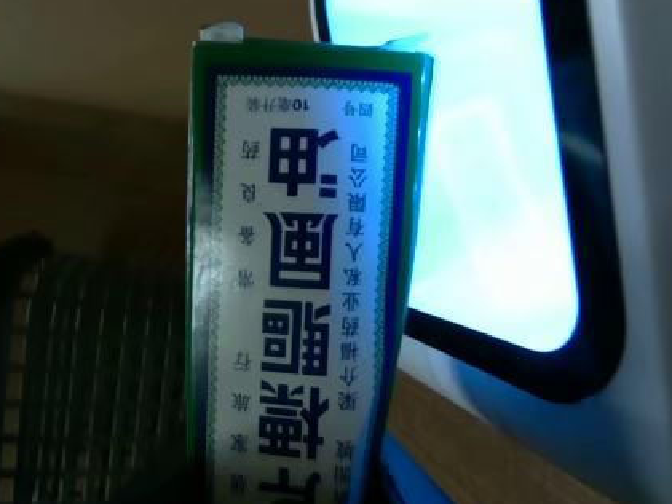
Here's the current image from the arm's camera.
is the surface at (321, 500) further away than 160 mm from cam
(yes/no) no
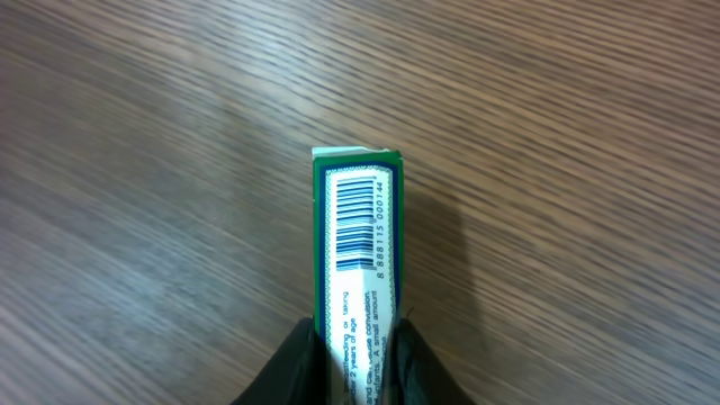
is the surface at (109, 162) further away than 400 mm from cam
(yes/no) no
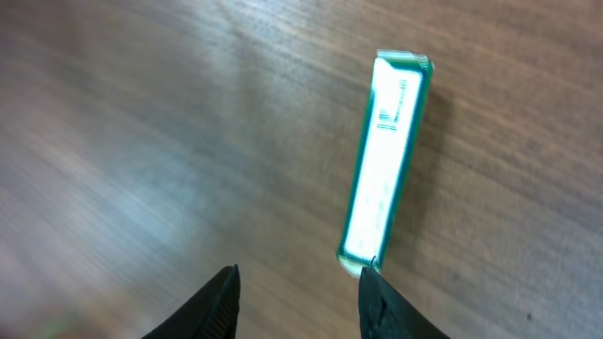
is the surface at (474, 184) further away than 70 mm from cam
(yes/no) yes
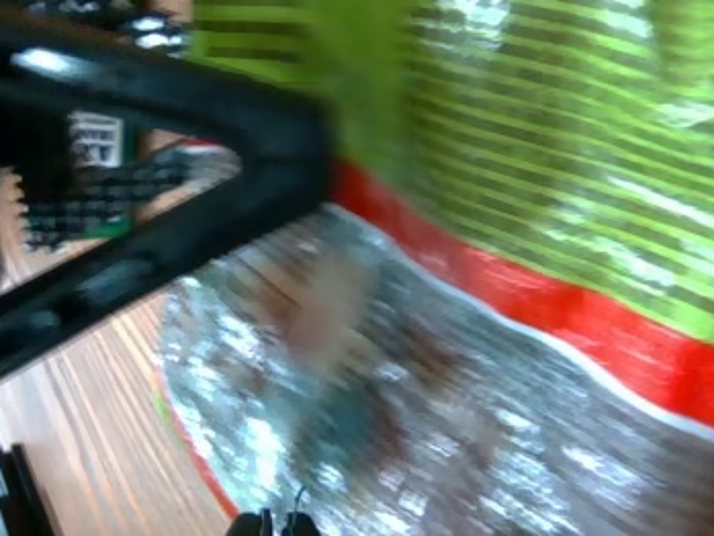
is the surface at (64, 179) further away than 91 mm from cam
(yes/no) yes
